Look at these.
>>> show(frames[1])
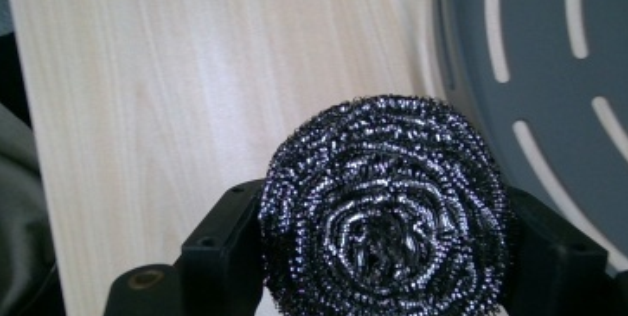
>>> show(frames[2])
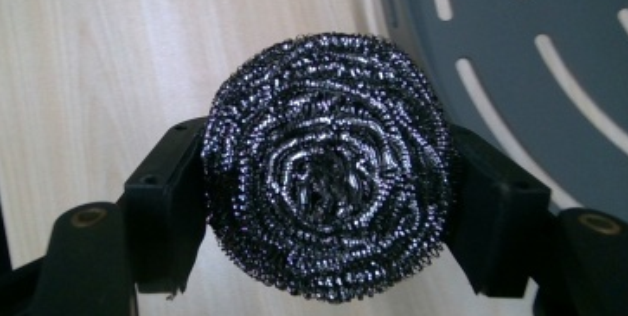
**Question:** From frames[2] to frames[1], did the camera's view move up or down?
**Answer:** Up.

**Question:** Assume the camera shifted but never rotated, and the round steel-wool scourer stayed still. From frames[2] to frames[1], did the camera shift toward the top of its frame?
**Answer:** Yes.

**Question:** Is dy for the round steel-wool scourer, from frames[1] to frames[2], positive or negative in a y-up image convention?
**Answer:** Positive.

